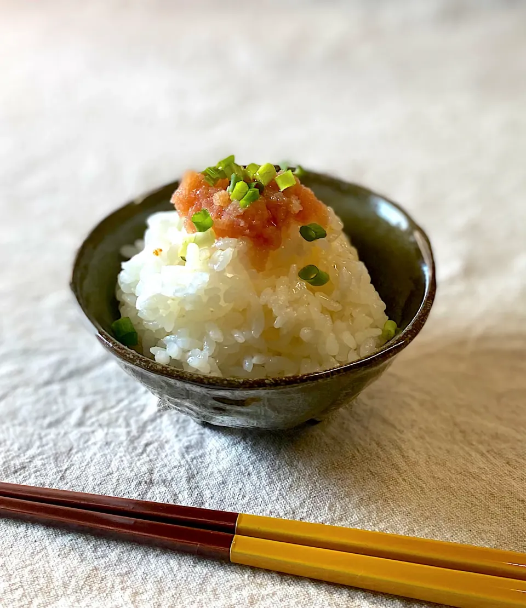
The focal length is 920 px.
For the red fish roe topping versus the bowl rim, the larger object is the bowl rim.
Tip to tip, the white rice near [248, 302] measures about 8.9 cm.
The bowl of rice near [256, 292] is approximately 11.9 cm in width.
